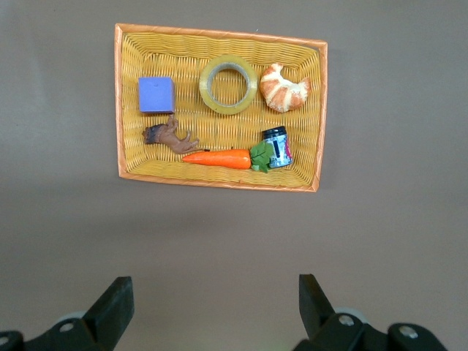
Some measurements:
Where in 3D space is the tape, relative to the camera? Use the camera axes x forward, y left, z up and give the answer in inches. (21.0, 0.9, 8.5)
